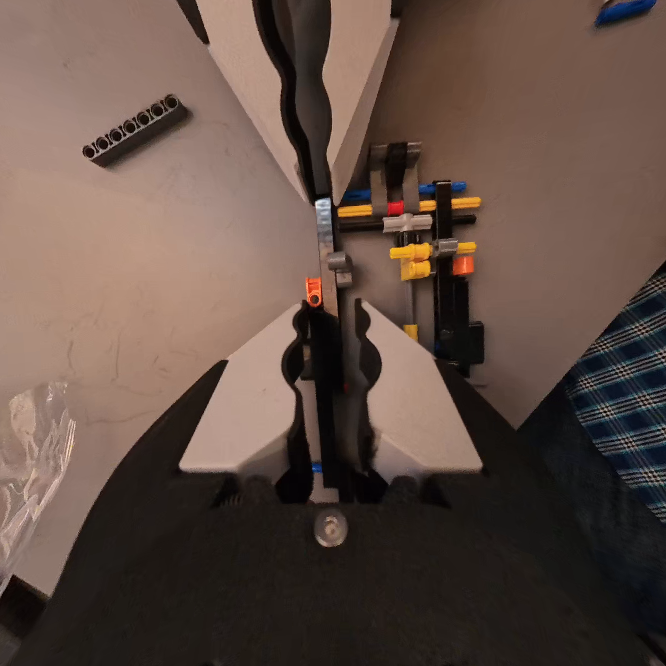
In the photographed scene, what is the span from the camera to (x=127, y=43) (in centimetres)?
14.0

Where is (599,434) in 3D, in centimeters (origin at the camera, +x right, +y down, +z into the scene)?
(17.9, 6.8, 18.8)

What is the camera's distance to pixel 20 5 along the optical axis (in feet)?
0.455

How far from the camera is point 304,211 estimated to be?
0.149 meters

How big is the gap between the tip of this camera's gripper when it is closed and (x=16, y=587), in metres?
0.277

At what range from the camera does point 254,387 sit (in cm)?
8.3

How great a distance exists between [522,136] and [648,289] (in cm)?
13.4

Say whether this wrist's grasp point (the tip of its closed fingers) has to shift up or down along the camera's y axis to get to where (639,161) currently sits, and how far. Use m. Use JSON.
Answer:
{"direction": "up", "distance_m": 0.073}

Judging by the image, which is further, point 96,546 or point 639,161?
point 639,161

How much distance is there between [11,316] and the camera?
157mm

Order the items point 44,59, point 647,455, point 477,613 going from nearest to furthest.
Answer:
point 477,613 < point 44,59 < point 647,455

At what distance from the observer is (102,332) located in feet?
0.517

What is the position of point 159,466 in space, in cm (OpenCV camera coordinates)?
(-3.9, 3.0, 6.2)

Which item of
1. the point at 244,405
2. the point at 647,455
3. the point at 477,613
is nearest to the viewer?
the point at 477,613

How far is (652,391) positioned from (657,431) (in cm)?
2.4

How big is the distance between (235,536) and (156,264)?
0.151 m

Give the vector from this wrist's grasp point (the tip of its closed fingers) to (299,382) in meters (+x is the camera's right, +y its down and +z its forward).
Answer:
(-0.019, 0.044, 0.009)

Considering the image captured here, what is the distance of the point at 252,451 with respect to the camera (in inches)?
2.58

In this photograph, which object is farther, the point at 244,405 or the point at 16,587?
the point at 16,587

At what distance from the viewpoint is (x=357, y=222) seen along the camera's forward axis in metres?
0.148

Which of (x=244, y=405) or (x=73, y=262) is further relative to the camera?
(x=73, y=262)

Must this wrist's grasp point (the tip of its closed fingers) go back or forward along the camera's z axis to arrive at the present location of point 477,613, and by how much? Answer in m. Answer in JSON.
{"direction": "back", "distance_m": 0.112}

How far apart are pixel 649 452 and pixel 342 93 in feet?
0.845

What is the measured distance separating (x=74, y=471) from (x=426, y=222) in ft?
0.809

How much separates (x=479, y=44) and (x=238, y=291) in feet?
0.573

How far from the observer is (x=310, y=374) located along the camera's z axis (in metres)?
0.153

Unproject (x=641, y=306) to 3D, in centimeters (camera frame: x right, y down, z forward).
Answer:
(20.1, -1.7, 18.2)
